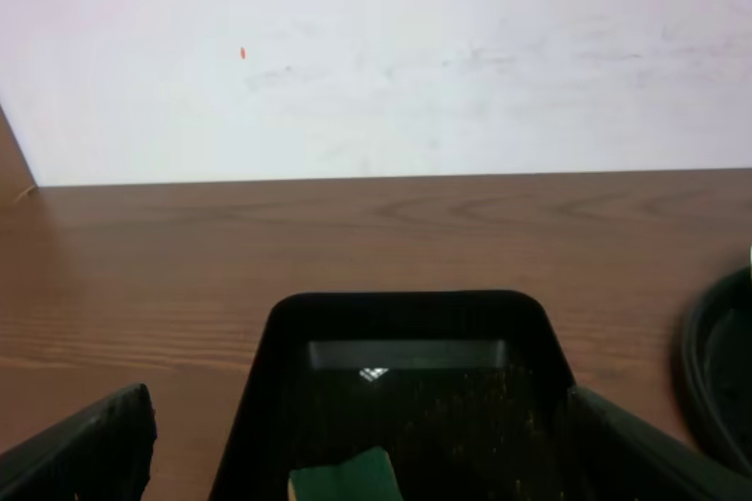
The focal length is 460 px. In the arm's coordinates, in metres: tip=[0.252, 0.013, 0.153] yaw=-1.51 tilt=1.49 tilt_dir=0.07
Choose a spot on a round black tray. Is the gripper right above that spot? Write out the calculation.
Round black tray: pixel (737, 354)
Going straight down, the gripper lands: below the picture
Error right in the picture ~ 0.249 m
Error up in the picture ~ 0.162 m
Picture right, in the arm's axes = (cos(yaw), sin(yaw)) = (cos(-1.51), sin(-1.51)) = (0.061, -0.998)
Picture up, in the arm's axes = (-sin(yaw), cos(yaw)) = (0.998, 0.061)
Move = error right * picture right + error up * picture up = 0.249 * (0.061, -0.998) + 0.162 * (0.998, 0.061) = (0.177, -0.239) m
Target = tip + move = (0.252, 0.013) + (0.177, -0.239) = (0.429, -0.226) m
Distance to move = sqrt(0.177**2 + (-0.239)**2) = 0.297 m
Lined up (within 0.02 m)? 0.297 >= 0.02, so no
